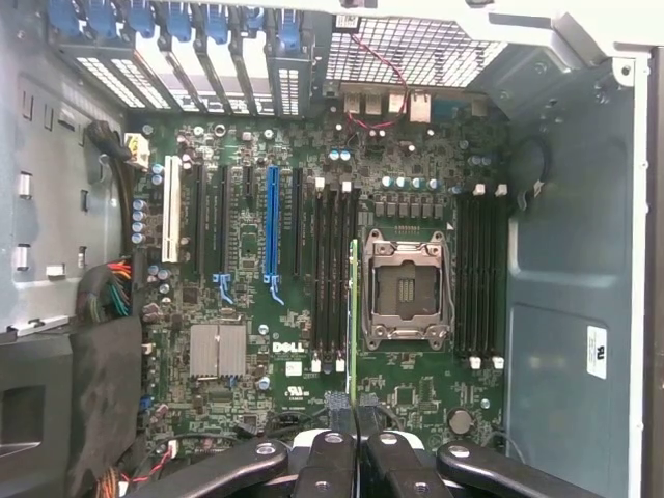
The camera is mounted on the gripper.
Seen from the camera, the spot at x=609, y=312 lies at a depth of 0.24 m.
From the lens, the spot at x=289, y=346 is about 0.35 m away.
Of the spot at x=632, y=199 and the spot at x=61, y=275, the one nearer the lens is the spot at x=632, y=199.
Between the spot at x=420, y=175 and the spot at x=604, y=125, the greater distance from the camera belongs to the spot at x=420, y=175.
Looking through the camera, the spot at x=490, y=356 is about 0.35 m away.
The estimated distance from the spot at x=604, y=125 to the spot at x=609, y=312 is 0.11 m.
